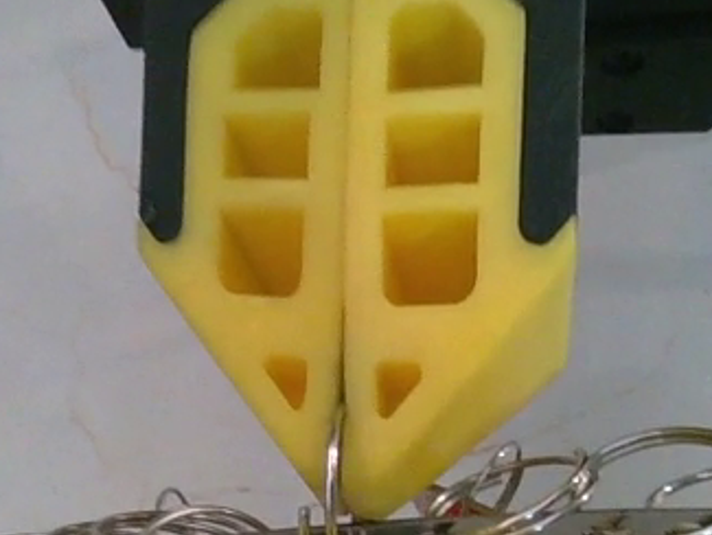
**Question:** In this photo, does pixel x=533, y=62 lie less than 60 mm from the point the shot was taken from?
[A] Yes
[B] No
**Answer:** [B]

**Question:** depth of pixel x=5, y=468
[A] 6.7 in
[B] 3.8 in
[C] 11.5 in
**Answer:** [C]

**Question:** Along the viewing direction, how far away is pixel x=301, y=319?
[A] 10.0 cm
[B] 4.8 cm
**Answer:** [A]

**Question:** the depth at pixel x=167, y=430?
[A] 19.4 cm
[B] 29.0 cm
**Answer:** [B]

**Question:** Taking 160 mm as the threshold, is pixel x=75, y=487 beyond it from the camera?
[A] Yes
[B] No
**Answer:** [A]

